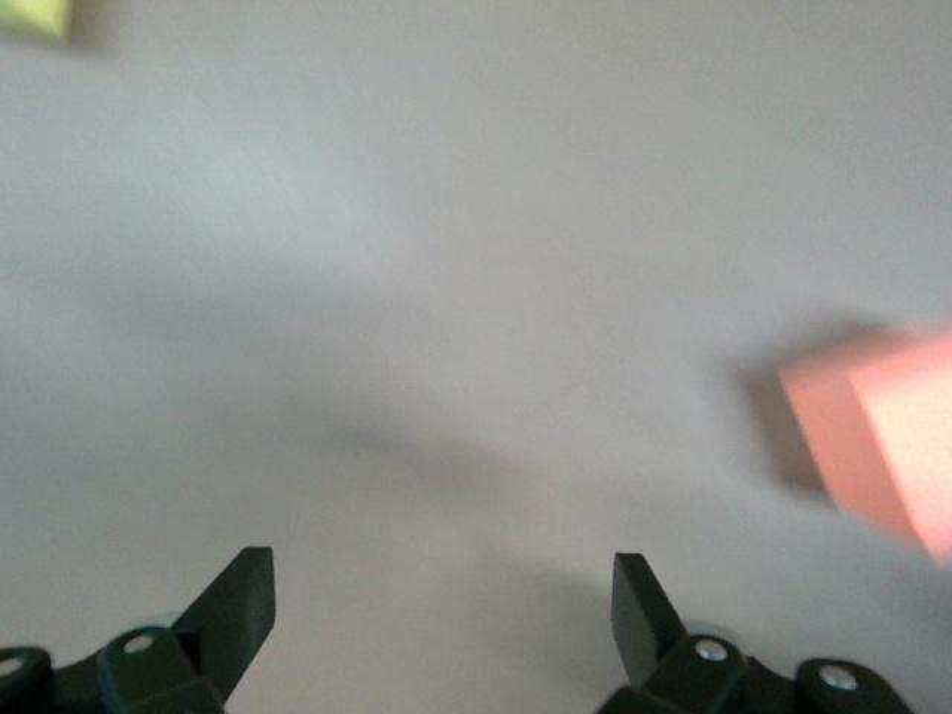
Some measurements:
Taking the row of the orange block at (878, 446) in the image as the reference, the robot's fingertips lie below it.
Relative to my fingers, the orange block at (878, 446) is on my right.
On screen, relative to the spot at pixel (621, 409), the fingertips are lower.
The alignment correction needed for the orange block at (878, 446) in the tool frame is 14 cm right and 3 cm up.
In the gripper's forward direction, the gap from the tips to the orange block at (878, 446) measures 3 cm.
